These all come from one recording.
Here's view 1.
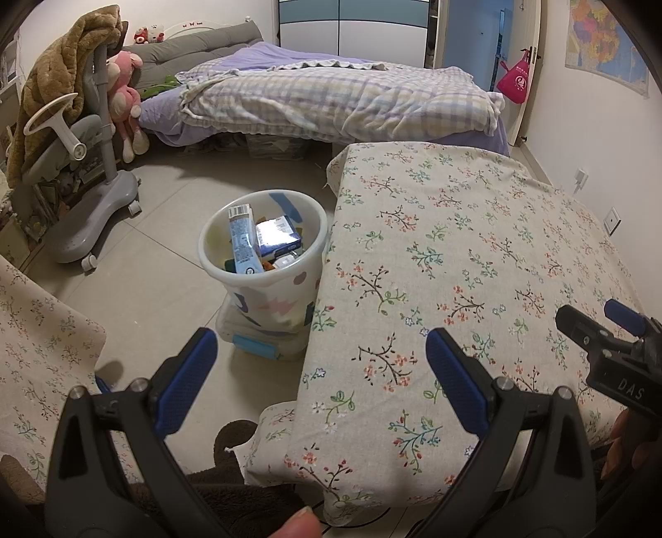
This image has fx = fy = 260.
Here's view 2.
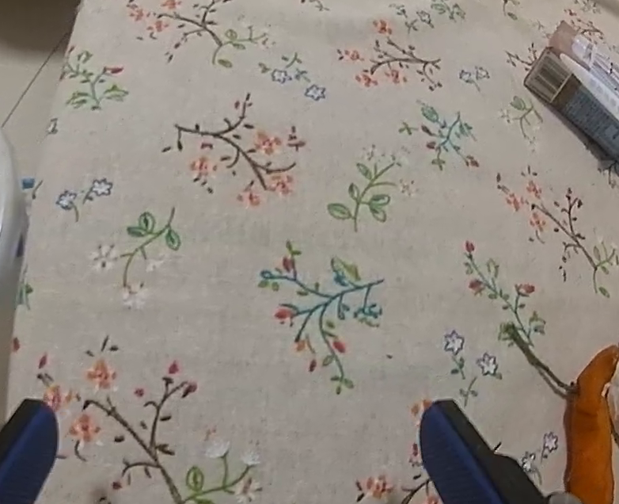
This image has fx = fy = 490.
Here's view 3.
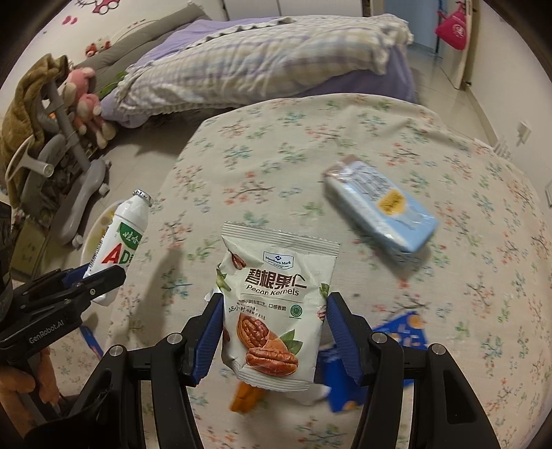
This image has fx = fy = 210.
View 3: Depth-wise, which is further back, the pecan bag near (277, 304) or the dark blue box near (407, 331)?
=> The dark blue box
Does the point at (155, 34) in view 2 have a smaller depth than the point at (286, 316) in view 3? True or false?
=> False
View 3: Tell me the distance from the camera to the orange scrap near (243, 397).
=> 14.0 centimeters
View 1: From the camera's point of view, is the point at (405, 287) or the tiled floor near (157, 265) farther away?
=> The tiled floor near (157, 265)
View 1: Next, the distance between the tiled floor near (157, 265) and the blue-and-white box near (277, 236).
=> 53.5 centimeters
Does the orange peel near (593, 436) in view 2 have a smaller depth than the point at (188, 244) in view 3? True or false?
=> True
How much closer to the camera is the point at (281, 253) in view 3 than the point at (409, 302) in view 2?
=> 5.8 centimeters
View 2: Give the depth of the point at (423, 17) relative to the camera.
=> 26.2 centimeters
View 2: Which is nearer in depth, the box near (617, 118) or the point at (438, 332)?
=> The point at (438, 332)
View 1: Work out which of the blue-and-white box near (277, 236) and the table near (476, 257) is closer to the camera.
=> The table
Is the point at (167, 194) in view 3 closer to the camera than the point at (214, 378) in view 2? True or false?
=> False
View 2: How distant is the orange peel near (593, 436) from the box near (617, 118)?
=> 17.3 centimeters
